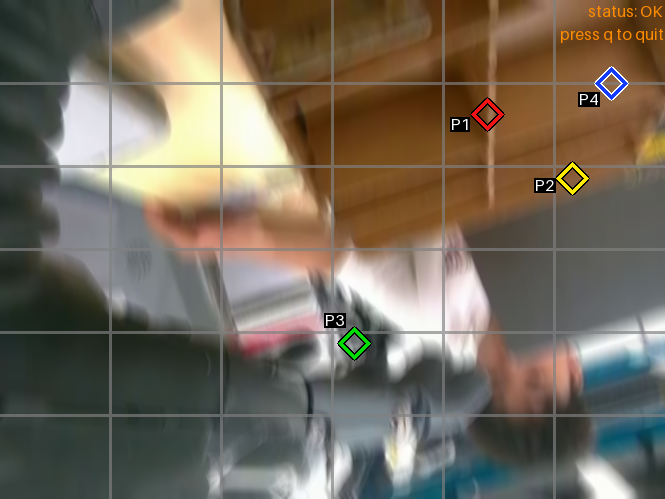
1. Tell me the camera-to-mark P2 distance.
29.2 cm
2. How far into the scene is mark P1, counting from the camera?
23.6 cm
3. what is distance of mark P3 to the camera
232.0 cm
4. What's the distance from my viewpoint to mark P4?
24.9 cm
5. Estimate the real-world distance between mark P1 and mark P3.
215.8 cm
